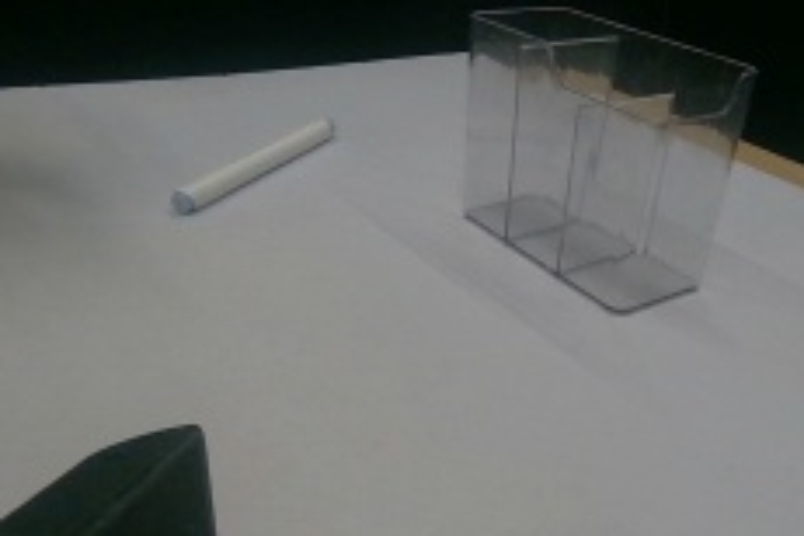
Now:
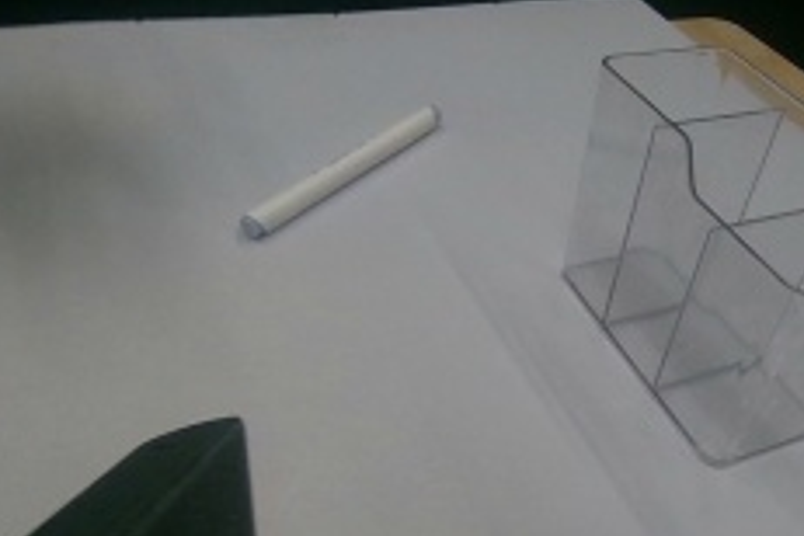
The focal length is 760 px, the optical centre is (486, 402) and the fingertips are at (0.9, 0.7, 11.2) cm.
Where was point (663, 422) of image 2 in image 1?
[571, 294]
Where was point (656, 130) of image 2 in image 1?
[521, 49]
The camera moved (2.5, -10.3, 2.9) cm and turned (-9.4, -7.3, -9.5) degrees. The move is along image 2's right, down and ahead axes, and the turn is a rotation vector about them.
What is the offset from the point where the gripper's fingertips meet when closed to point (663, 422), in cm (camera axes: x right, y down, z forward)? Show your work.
Match in image 1: (571, 294)
Lens distortion: small
Without the rotation = (571, 294) rotated by (9.4, 7.3, 9.5) degrees = (704, 184)
Shift in y = 184 − 422 = -238 px
Pixels from centre = 184 − 402 = -218 px
Depth = (focal length × move down − pixels from centre × move ahead) / shift = (760 × (-10.3) − (-218) × 2.9) / (-238) = (-7828 − (-632.2)) / (-238) = -7195.8 / (-238) = 30.2 cm
Right of the camera = (x − centre x) × depth / focal length = (663 − 486) × 30.2 / 760 = 7.0 cm
Down from the camera = (y − centre y) × depth / focal length = (422 − 402) × 30.2 / 760 = 0.8 cm
Offset = (right, down, depth) − fingertips = (7.0, 0.8, 30.2) − (0.9, 0.7, 11.2) = (6.1, 0.1, 19.0) cm
Would closing now pinch that exact spot? no
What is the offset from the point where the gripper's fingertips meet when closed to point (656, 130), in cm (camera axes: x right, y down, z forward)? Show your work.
Match in image 1: (521, 49)
Lens distortion: small
Without the rotation = (521, 49) rotated by (9.4, 7.3, 9.5) degrees = (704, -105)
Shift in y = -105 − 130 = -235 px
Pixels from centre = -105 − 402 = -507 px
Depth = (focal length × move down − pixels from centre × move ahead) / shift = (760 × (-10.3) − (-507) × 2.9) / (-235) = (-7828 − (-1470.3)) / (-235) = -6357.7 / (-235) = 27.1 cm
Right of the camera = (x − centre x) × depth / focal length = (656 − 486) × 27.1 / 760 = 6.1 cm
Down from the camera = (y − centre y) × depth / focal length = (130 − 402) × 27.1 / 760 = -9.7 cm
Offset = (right, down, depth) − fingertips = (6.1, -9.7, 27.1) − (0.9, 0.7, 11.2) = (5.2, -10.4, 15.9) cm
Would closing now pinch that exact spot? no
